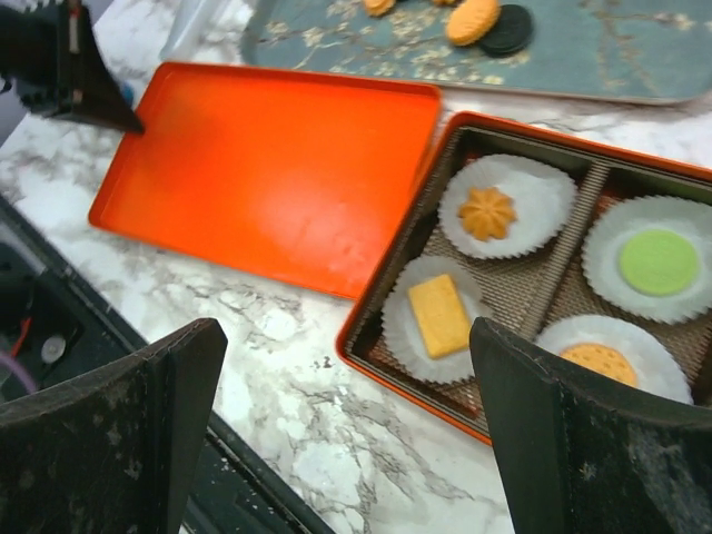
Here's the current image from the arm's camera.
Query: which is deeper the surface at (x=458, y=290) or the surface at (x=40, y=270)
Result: That would be the surface at (x=40, y=270).
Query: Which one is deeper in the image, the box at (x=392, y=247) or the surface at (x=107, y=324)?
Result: The surface at (x=107, y=324) is deeper.
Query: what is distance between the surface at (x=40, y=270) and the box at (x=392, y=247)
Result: My estimate is 428 millimeters.
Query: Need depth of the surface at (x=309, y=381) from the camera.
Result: It's 355 millimeters away.
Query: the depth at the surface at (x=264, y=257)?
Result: 401 millimeters or so.
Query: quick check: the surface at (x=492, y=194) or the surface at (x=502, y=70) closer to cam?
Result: The nearer one is the surface at (x=492, y=194).
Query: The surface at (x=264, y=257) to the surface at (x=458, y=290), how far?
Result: Close to 183 millimeters.
